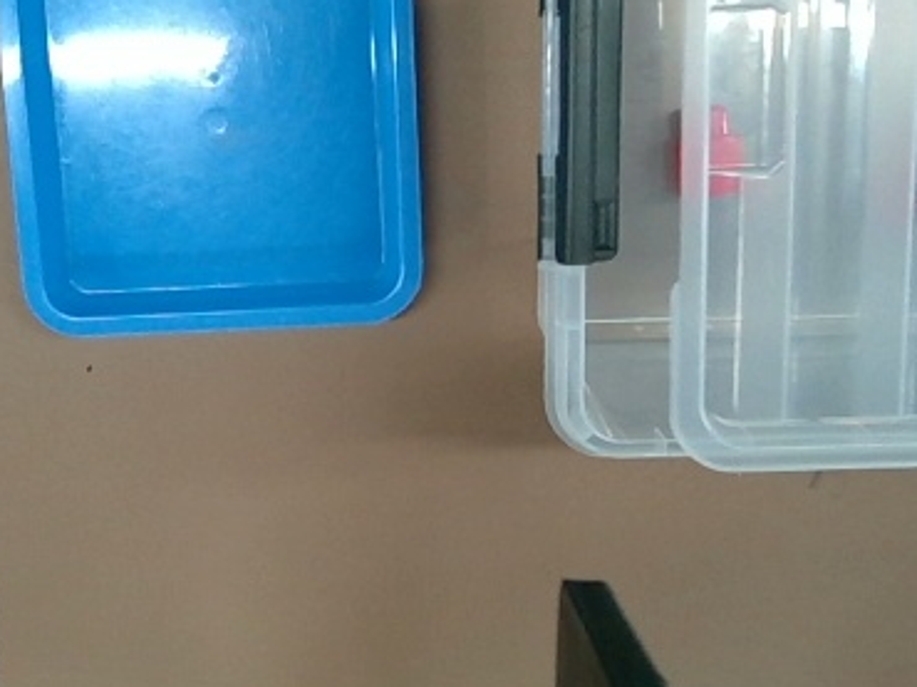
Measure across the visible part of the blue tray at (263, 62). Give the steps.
True size: about 26.2 cm
Edges: (3, 76), (412, 55)
Size in pixels = sqrt((412 - 3)^2 + (76 - 55)^2) = 410 px
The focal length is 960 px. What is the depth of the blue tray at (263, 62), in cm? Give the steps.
Depth = focal length * true size / size in pixels = 960 * 26.2 / 410 = 61.3 cm
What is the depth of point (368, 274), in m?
0.66
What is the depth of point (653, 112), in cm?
63.8
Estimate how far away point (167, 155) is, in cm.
64.7
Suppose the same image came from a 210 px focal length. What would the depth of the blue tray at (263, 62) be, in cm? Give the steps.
Depth = focal length * true size / size in pixels = 210 * 26.2 / 410 = 13.4 cm
